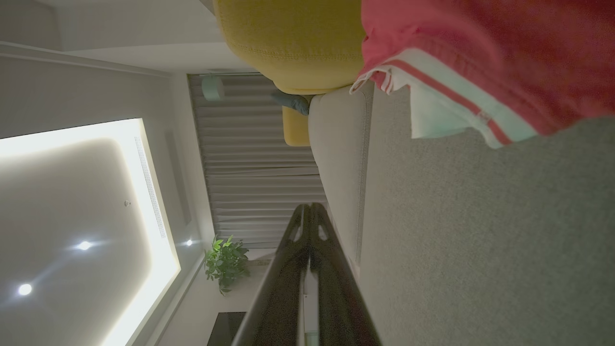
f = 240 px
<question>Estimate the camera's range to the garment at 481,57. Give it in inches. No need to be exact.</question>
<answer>About 4 inches.</answer>
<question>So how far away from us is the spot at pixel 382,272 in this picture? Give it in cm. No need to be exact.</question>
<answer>That's 34 centimeters.</answer>
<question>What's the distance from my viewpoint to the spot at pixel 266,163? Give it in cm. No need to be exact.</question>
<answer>Approximately 377 centimeters.</answer>
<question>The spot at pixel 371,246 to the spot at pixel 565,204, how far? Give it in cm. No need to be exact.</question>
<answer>approx 30 centimeters</answer>
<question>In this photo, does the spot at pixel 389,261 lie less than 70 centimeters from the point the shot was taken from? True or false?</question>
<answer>true</answer>
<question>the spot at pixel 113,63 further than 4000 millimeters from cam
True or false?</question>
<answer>false</answer>
